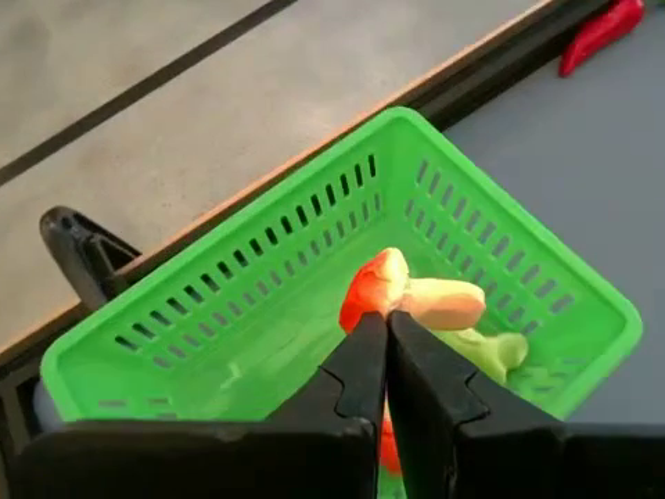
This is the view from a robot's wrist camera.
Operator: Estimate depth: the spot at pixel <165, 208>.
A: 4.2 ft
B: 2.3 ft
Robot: A: 4.2 ft
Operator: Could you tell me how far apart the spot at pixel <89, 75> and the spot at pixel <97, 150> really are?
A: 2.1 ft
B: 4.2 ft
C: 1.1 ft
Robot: C: 1.1 ft
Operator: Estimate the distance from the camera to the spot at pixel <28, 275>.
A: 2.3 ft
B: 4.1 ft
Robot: B: 4.1 ft
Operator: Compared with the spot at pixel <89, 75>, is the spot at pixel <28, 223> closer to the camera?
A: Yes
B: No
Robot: A: Yes
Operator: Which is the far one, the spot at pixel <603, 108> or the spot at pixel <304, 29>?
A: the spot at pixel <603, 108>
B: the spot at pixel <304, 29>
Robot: B: the spot at pixel <304, 29>
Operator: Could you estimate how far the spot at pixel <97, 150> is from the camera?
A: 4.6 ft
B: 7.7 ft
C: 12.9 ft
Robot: A: 4.6 ft
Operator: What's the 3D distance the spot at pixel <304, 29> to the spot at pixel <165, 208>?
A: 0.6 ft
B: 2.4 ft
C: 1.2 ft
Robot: B: 2.4 ft
